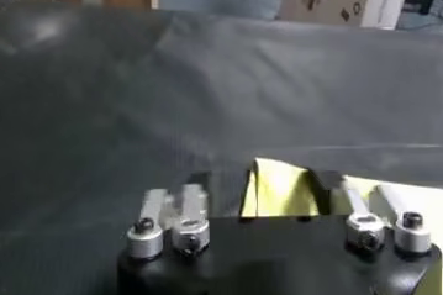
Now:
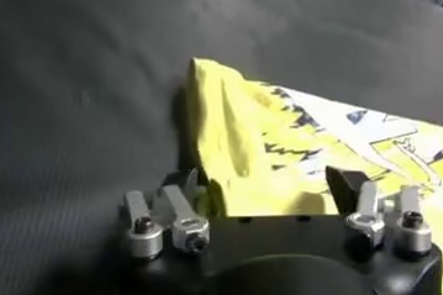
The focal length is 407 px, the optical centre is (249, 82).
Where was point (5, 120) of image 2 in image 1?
out of view
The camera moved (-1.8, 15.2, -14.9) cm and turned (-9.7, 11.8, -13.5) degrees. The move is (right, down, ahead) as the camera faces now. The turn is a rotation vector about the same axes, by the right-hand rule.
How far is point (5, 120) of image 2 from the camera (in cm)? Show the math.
In image 1: out of view, so can't triangulate
Depth ≈ 18.7 cm
